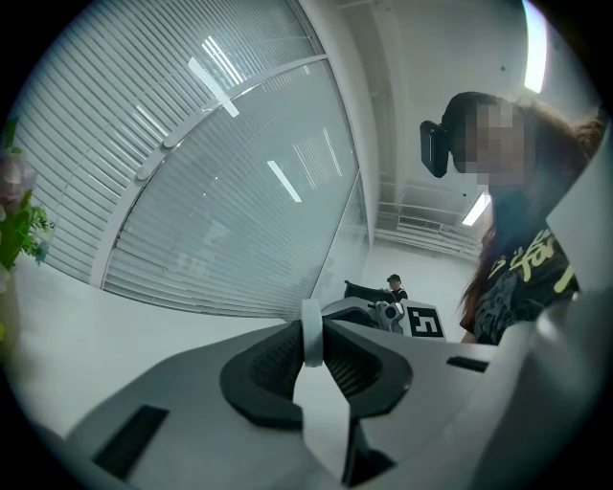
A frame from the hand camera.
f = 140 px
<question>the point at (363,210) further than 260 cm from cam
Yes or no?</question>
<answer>No.</answer>
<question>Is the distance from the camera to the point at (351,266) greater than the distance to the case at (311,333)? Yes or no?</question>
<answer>Yes.</answer>
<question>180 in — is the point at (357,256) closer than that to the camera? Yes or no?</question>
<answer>Yes.</answer>
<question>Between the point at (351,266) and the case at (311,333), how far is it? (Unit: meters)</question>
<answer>About 2.017 m apart.</answer>
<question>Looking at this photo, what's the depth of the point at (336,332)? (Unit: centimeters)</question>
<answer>I'd say 8.7 cm.</answer>
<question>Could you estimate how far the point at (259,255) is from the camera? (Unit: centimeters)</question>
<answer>59.6 cm.</answer>
